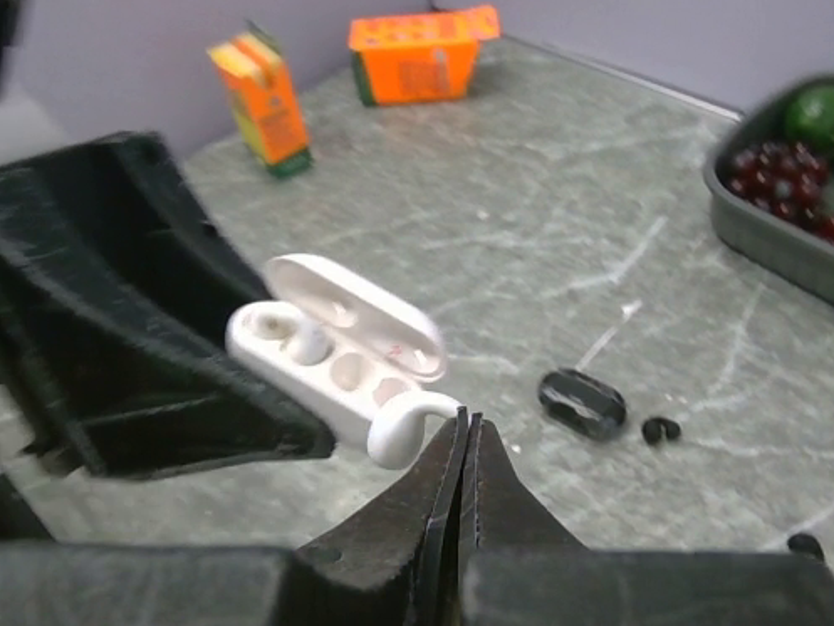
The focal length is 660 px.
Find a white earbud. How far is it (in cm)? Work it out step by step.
Position in the image: (396, 433)
Edge pixels: (374, 458), (435, 393)
Size in the image = √((435 - 374)² + (458 - 393)²) = 89 px
Actual size ≈ 2.0 cm
Distance = focal length × actual size / size in the image = 660 × 2.0 / 89 = 14.8 cm
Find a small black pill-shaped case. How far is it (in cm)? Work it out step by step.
Position in the image: (574, 398)
Edge pixels: (543, 381), (624, 425)
Size in the image = √((624 - 543)² + (425 - 381)²) = 92 px
Actual size ≈ 6.5 cm
Distance = focal length × actual size / size in the image = 660 × 6.5 / 92 = 46.6 cm
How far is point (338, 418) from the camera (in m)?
0.20
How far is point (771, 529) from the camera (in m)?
0.42
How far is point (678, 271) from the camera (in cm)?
57.2
